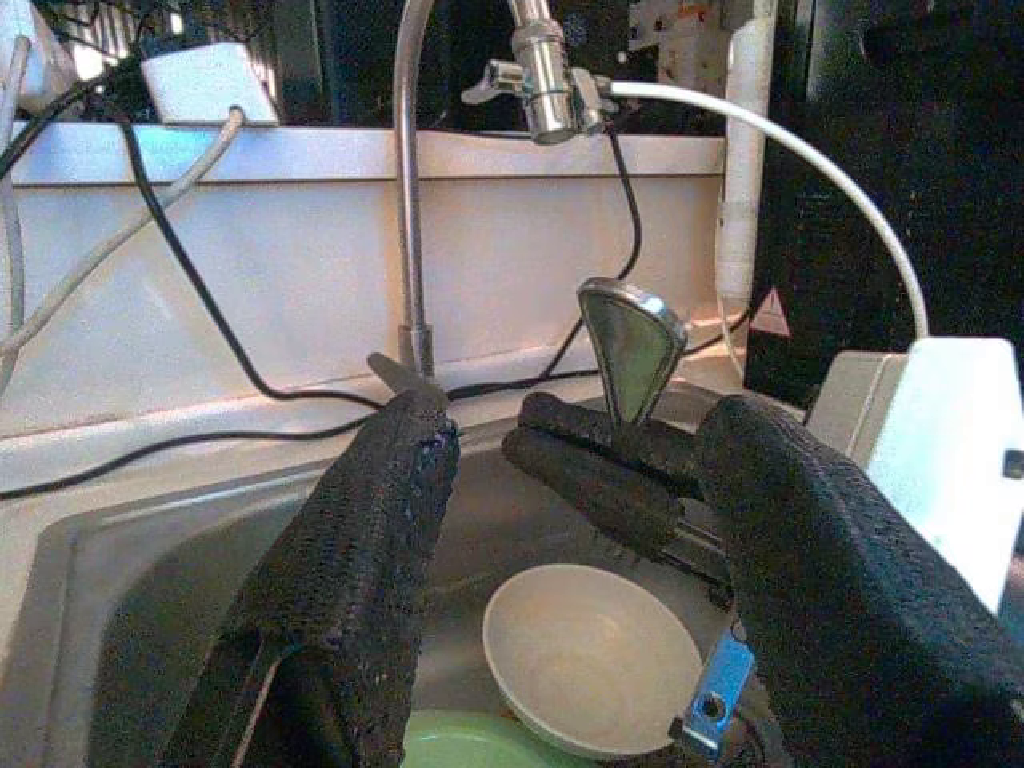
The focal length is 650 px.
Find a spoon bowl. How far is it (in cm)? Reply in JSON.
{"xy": [632, 338], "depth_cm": 20.1}
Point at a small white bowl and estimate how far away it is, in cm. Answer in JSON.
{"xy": [588, 656], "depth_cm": 48.3}
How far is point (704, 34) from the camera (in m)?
0.615
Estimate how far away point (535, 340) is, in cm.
63.0
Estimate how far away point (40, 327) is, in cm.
38.1
